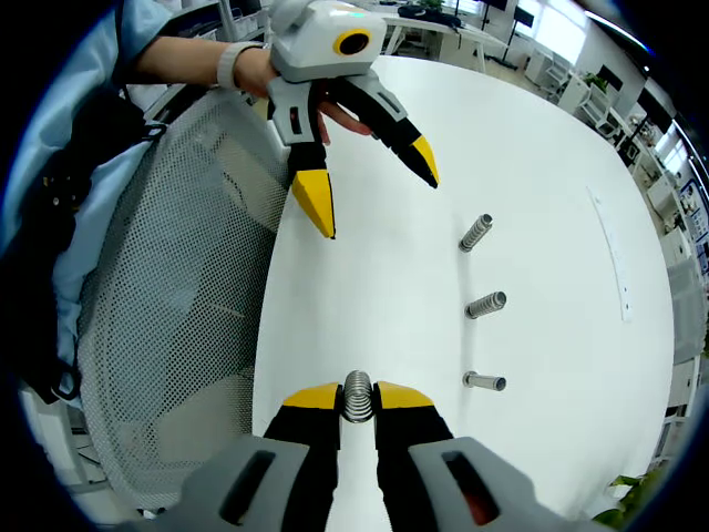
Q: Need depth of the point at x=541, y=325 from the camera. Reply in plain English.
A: The picture puts the point at x=541, y=325 at a depth of 21.4 cm.
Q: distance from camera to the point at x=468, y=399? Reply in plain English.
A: The range from the camera to the point at x=468, y=399 is 19.4 cm.
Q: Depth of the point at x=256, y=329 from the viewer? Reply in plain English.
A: Along the camera's viewing axis, the point at x=256, y=329 is 25.5 cm out.
